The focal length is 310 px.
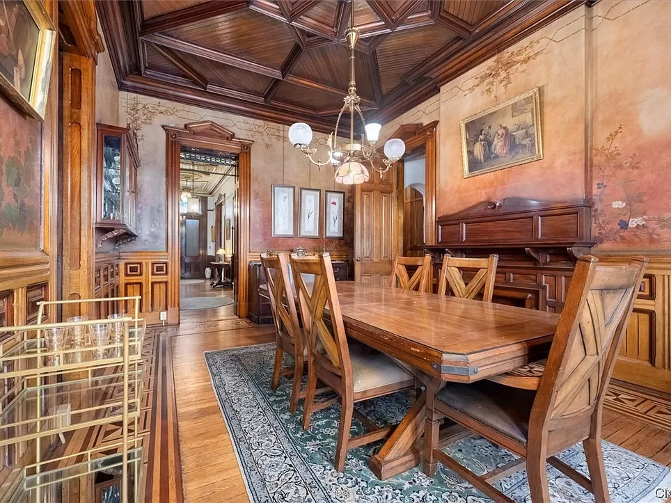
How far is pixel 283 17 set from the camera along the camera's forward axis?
3.03 meters

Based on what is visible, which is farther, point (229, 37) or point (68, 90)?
point (229, 37)

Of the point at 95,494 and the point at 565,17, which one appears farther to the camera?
the point at 565,17

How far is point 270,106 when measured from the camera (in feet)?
15.7

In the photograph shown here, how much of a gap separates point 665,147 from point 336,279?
13.1ft

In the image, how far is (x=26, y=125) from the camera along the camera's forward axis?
1.27 meters

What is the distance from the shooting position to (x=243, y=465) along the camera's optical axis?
58.1 inches

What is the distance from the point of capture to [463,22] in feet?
10.7

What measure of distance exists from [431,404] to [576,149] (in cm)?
270

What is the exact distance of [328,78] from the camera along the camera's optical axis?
4232 millimetres

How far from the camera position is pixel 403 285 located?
292cm

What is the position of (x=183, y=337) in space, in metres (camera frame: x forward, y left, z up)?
(3.57, 1.83, -1.04)

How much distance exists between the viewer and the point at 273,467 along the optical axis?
1461 millimetres

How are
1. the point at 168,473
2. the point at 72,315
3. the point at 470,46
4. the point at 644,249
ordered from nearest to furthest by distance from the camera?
the point at 168,473 < the point at 72,315 < the point at 644,249 < the point at 470,46

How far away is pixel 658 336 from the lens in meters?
2.44

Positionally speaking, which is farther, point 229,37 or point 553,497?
point 229,37

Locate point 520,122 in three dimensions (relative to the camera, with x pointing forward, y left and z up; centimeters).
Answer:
(321, -187, 131)

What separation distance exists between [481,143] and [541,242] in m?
1.39

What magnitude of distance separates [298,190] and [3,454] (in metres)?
4.45

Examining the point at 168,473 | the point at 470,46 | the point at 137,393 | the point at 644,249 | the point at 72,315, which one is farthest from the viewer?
the point at 470,46

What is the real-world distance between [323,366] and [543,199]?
2712 mm

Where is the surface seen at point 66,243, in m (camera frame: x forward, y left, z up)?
(1.94, 1.79, 0.05)

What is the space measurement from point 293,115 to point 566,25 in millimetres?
3529
